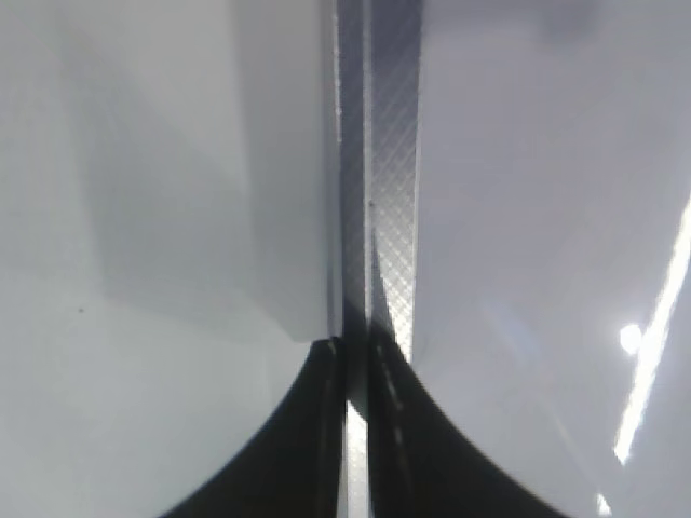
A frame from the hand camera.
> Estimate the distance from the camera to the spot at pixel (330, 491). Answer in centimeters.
~6.6cm
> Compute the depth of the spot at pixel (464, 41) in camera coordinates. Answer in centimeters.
~10.3cm
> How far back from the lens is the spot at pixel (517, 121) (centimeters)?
~11.0cm
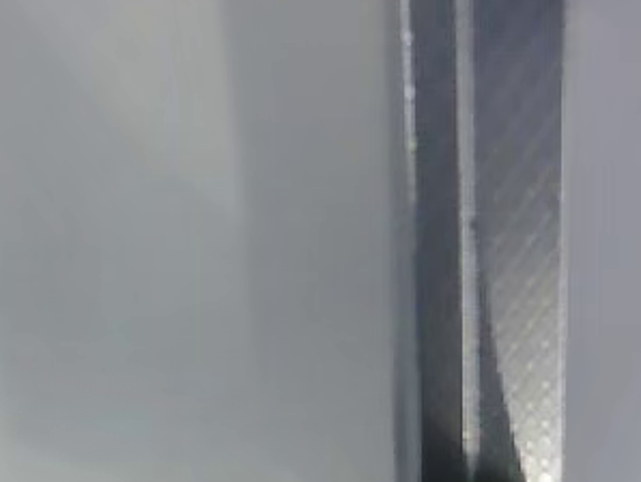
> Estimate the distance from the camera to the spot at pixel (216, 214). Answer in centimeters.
~12.4cm
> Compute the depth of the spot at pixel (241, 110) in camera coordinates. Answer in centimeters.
~12.1cm
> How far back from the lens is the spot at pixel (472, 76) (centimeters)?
~11.8cm
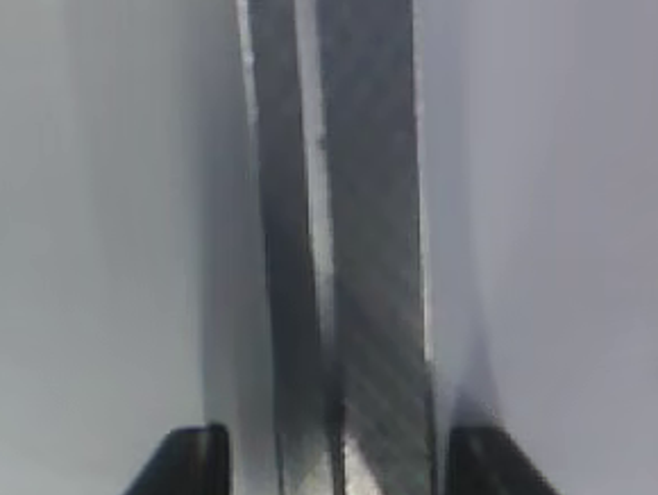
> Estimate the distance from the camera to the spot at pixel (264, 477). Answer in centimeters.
~13.4cm
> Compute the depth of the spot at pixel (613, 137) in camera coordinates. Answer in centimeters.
~11.8cm
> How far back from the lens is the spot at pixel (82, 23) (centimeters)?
~11.5cm
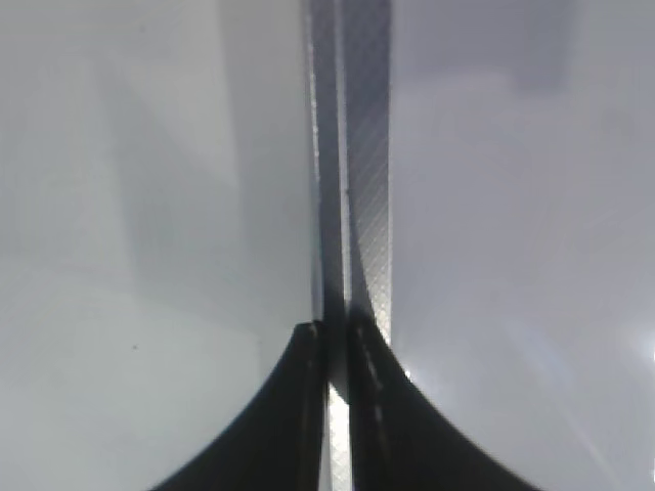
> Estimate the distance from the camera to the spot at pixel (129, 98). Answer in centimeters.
~11.5cm
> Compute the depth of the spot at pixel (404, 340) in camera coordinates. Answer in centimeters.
~13.7cm
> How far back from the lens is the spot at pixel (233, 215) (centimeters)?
~12.5cm
